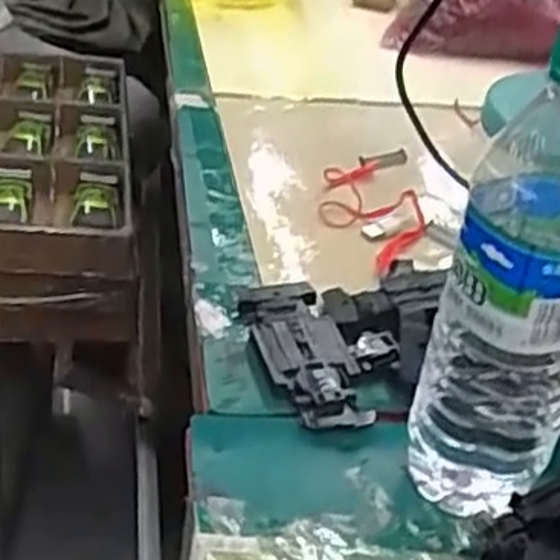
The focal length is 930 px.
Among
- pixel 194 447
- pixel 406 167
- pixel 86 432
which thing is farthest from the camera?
pixel 86 432

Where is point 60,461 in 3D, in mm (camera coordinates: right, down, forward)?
(-426, 352, 1780)

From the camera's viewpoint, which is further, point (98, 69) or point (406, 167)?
point (98, 69)

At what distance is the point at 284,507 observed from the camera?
0.436 m

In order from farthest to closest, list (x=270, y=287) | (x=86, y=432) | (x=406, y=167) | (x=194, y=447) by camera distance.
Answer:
(x=86, y=432)
(x=406, y=167)
(x=270, y=287)
(x=194, y=447)

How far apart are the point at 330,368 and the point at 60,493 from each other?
1.097 metres

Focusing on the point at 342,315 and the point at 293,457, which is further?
the point at 342,315

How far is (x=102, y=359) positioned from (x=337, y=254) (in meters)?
0.693

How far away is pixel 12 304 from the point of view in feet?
3.049

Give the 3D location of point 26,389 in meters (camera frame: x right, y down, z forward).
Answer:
(-0.363, 0.158, 1.313)

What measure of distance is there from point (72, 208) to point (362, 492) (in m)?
0.612

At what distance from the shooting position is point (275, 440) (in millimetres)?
466

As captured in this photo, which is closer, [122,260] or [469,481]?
[469,481]

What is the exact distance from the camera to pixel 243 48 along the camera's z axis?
1068 mm

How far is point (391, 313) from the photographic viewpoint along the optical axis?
0.544 m

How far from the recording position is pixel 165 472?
1267 mm

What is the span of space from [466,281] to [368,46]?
2.507ft

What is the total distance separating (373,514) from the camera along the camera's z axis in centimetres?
44.3

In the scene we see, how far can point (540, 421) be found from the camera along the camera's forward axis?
1.370ft

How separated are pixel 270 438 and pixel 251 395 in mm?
36

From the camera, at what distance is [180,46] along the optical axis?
0.889m

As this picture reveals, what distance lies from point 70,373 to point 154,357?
128mm

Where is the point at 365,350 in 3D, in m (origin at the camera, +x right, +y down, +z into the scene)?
(0.048, 0.040, 0.532)
